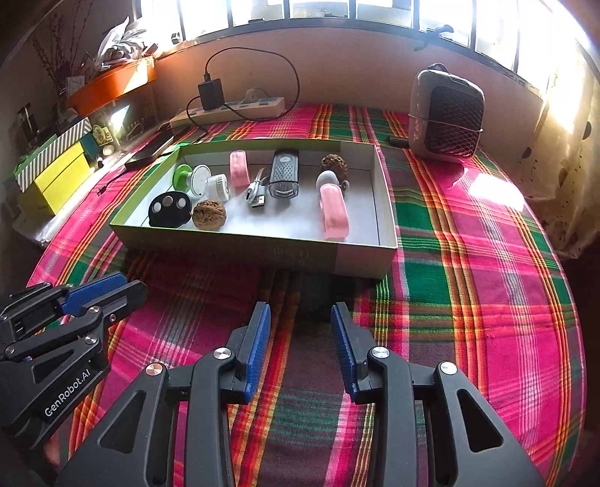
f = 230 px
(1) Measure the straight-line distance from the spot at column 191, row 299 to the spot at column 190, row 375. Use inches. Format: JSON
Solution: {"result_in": 3.7}
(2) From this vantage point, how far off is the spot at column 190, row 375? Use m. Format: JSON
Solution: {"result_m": 0.069}
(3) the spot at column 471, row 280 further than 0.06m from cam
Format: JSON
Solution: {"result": true}
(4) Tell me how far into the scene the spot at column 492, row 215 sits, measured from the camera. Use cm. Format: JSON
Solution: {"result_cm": 20.3}
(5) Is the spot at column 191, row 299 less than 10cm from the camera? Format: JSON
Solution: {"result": false}
